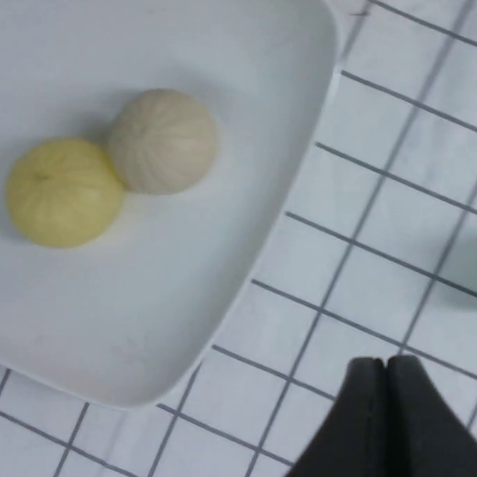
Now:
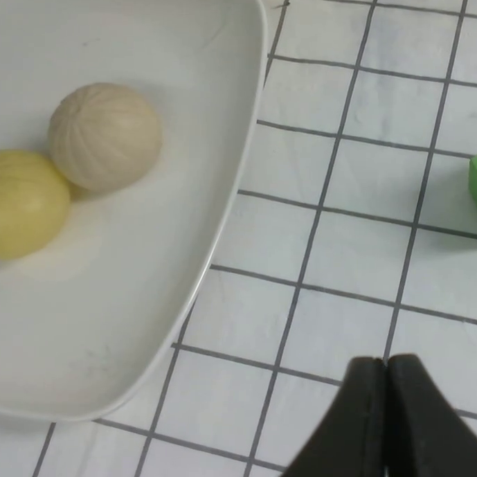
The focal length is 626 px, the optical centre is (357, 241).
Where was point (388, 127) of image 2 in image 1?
[432, 174]
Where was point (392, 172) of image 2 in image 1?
[425, 220]
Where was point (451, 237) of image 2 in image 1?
[465, 296]
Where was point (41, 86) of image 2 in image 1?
[94, 50]
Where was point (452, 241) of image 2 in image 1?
[465, 300]
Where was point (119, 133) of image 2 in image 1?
[177, 155]
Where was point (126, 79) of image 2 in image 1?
[181, 64]
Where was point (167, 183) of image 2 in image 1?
[214, 188]
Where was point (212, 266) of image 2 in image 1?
[247, 275]
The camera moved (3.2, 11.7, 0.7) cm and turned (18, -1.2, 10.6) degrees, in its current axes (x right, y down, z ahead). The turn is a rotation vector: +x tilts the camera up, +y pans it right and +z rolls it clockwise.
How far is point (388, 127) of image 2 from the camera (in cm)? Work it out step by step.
Match in image 1: (432, 174)
Lens distortion: small
Without the rotation = (432, 174) rotated by (-18, 1.2, -10.6) degrees = (451, 357)
Shift in y = 357 − 127 = 230 px
Pixels from centre = 357 − 241 = 116 px
Depth = (focal length × move down − pixels from centre × move ahead) / shift = (626 × 11.7 − 116 × 0.7) / 230 = (7324.2 − 81.2) / 230 = 7243 / 230 = 31.5 cm
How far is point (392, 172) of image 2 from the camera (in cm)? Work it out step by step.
Match in image 1: (425, 220)
Lens distortion: small
Without the rotation = (425, 220) rotated by (-18, 1.2, -10.6) degrees = (455, 406)
Shift in y = 406 − 172 = 234 px
Pixels from centre = 406 − 241 = 165 px
Depth = (focal length × move down − pixels from centre × move ahead) / shift = (626 × 11.7 − 165 × 0.7) / 234 = (7324.2 − 115.5) / 234 = 7208.7 / 234 = 30.8 cm
